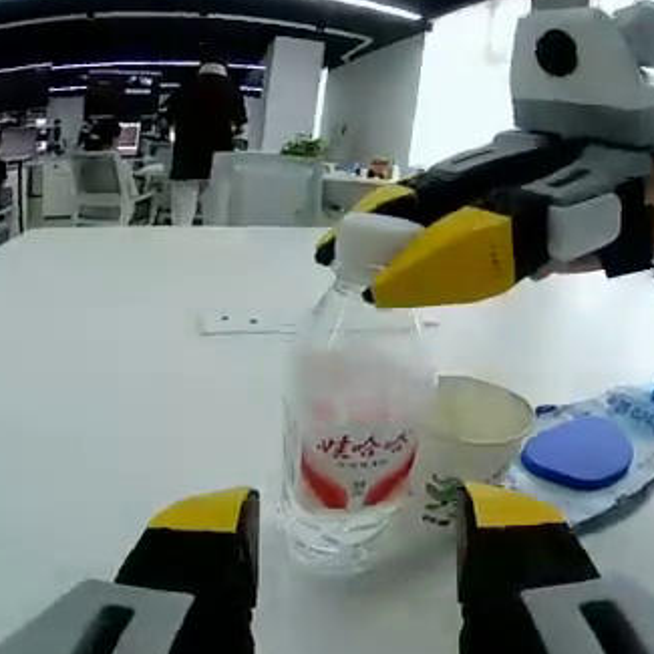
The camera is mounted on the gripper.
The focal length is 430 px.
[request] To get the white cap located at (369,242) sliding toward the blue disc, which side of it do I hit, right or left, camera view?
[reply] left
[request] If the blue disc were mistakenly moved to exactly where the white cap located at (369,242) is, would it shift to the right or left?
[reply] left
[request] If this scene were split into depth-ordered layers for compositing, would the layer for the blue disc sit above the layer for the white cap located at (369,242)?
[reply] no
